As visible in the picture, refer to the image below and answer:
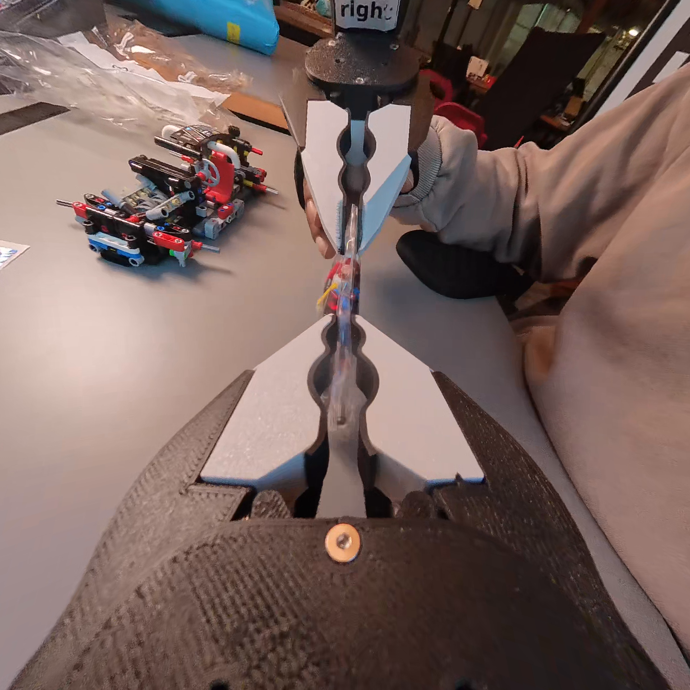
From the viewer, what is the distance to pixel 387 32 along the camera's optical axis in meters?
0.190

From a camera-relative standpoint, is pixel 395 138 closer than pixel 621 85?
Yes

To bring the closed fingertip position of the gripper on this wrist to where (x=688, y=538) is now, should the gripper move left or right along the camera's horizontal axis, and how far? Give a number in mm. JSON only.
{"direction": "right", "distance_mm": 200}

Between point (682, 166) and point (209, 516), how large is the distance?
0.370 metres

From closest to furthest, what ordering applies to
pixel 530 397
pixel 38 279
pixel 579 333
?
1. pixel 38 279
2. pixel 579 333
3. pixel 530 397

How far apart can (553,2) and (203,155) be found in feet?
23.413

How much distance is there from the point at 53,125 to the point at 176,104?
0.482 ft

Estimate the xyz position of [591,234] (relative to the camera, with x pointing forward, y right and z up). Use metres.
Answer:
(0.324, 0.275, 0.124)

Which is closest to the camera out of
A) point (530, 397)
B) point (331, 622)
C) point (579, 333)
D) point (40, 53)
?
point (331, 622)

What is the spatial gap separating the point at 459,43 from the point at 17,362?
6767 mm

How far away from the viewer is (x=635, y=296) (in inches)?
8.68

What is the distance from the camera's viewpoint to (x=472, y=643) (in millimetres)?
40

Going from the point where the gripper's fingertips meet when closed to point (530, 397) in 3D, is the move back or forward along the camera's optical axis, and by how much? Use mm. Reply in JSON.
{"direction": "forward", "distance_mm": 121}

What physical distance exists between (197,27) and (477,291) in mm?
1024

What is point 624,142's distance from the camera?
0.273m

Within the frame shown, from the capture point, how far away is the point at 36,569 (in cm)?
12.0

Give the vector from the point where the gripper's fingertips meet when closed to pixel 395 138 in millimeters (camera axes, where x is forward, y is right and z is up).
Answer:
(14, 29, 105)

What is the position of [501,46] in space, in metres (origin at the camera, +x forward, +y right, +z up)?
(4.608, 2.491, 4.757)

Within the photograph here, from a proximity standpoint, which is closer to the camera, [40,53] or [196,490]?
[196,490]

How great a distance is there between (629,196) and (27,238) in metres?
0.537

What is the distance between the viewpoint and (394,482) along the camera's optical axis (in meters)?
0.068

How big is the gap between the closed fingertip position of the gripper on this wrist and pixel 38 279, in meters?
0.229

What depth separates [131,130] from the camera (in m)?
0.375

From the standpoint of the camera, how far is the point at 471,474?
0.214 feet

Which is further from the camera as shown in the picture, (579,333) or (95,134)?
(95,134)

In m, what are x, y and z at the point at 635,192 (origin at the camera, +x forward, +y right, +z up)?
(0.280, 0.281, 0.147)

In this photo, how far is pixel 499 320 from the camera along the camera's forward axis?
1.129ft
